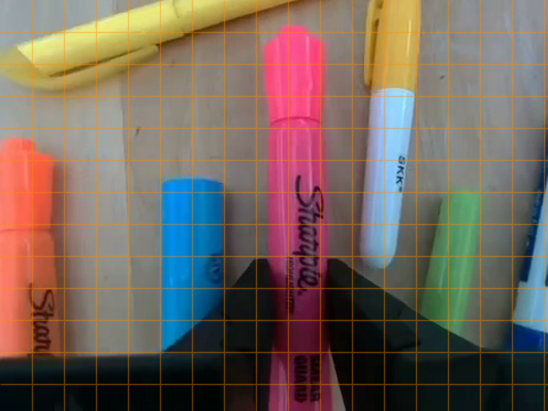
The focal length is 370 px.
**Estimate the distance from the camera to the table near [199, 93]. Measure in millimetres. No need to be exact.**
117

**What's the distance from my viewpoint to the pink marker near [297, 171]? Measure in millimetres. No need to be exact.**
95

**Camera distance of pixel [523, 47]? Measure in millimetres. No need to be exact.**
112

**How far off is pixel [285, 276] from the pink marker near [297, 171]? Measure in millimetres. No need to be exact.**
27

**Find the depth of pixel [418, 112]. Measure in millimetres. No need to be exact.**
113

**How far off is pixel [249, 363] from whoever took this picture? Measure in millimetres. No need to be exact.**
53

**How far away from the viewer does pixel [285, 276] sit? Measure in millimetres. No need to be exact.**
93

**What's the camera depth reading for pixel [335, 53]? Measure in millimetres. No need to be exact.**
116

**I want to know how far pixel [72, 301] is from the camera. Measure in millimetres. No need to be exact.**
113

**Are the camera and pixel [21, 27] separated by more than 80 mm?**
yes

